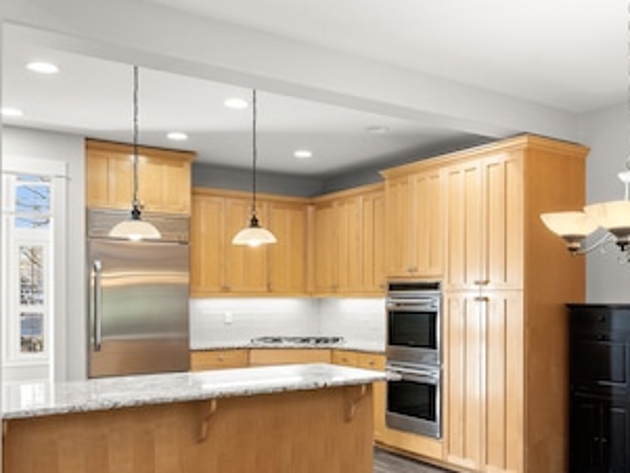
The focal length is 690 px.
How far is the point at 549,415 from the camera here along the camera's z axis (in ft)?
15.2

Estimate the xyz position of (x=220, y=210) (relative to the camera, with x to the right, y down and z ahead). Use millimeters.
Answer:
(-927, -246, 7176)

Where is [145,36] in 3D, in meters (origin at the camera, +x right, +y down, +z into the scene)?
(-0.77, -0.91, 3.39)

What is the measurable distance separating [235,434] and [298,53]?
207 centimetres

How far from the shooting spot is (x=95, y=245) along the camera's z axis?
6030mm

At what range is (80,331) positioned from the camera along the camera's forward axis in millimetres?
5900

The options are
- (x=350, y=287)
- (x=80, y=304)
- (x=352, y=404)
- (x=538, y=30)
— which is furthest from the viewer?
(x=350, y=287)

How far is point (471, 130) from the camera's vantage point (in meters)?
4.64

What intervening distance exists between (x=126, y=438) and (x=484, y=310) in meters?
2.65

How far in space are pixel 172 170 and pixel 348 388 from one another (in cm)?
319

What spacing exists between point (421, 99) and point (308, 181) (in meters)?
3.83

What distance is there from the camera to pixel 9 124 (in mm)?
5789

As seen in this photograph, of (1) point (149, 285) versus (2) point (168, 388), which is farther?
(1) point (149, 285)

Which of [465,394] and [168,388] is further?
[465,394]

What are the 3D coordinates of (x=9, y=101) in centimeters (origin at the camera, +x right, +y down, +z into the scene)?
(-209, -92, 515)

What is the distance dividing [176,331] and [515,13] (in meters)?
4.24

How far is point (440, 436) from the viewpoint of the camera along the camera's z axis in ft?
17.3

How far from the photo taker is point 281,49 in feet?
12.3

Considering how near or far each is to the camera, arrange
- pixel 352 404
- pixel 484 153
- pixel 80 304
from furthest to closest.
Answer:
pixel 80 304 → pixel 484 153 → pixel 352 404

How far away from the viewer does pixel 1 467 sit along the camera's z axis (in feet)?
9.86

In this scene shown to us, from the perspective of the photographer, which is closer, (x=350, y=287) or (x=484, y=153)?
(x=484, y=153)

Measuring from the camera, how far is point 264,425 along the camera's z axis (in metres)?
3.86

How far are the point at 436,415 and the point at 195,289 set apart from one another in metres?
2.81
